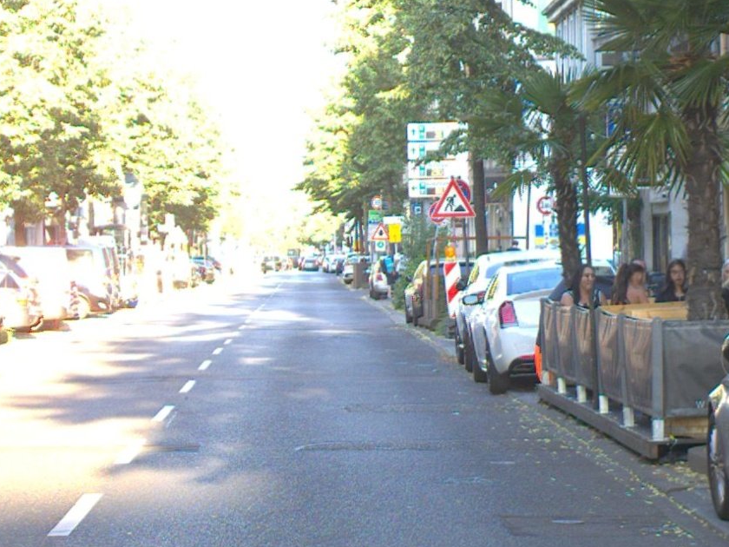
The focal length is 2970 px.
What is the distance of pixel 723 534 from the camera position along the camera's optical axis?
17180 millimetres

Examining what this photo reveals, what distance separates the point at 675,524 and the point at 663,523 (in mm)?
111

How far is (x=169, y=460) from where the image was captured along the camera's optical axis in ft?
76.1

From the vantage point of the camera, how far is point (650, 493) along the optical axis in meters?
19.7

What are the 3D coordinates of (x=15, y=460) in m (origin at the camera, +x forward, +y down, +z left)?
(23.68, 1.48, 2.79)

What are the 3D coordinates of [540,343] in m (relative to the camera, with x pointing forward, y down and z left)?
(34.17, 0.80, -2.02)

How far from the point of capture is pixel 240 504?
62.4 ft

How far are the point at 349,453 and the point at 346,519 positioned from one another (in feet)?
19.4

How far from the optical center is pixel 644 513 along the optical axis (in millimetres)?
18450

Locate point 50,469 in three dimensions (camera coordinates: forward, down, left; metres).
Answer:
(22.43, 1.47, 2.37)

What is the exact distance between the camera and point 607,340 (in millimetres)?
26616

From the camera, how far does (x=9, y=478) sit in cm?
2161

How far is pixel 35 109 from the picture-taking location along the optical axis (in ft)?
215

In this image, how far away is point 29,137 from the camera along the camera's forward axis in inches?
3096
